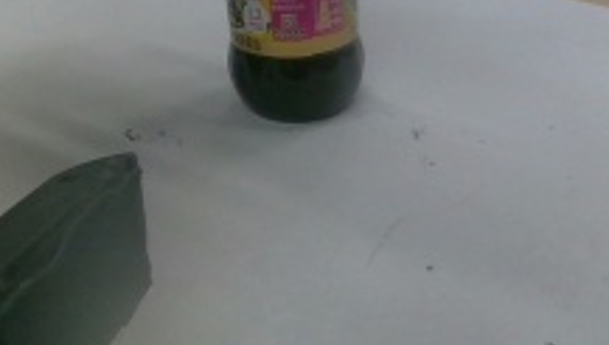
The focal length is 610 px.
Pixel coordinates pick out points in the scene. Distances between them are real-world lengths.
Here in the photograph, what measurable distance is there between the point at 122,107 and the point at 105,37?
3.97 inches

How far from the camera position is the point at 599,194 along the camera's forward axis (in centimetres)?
23.0

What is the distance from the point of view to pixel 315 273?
8.19 inches

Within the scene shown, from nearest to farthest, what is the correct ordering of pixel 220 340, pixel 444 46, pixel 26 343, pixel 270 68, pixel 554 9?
pixel 26 343
pixel 220 340
pixel 270 68
pixel 444 46
pixel 554 9

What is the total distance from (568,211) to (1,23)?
0.38 metres

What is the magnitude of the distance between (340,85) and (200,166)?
74 millimetres

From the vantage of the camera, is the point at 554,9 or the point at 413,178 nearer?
the point at 413,178

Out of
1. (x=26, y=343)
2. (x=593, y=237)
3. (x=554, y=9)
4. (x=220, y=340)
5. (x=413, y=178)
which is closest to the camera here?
(x=26, y=343)

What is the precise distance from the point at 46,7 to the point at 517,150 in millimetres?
352

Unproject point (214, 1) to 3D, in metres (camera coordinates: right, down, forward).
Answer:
(-0.063, -0.123, 0.439)

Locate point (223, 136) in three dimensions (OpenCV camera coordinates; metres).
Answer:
(-0.036, -0.017, 0.285)

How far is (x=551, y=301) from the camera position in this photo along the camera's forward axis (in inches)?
7.42

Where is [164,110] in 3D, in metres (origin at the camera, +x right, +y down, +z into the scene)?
(-0.068, -0.031, 0.309)

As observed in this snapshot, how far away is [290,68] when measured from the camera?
0.27 m

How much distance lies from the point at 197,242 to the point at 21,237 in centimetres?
15.5

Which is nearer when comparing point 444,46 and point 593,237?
point 593,237

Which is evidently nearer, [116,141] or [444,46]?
[116,141]

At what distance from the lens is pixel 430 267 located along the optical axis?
205 mm

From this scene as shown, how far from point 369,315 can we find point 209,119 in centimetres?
14.5

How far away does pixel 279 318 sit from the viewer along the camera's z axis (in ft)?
0.63

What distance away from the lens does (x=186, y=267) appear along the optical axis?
0.704ft

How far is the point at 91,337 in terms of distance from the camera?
0.08 m

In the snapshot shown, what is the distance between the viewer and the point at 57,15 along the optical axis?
0.43m
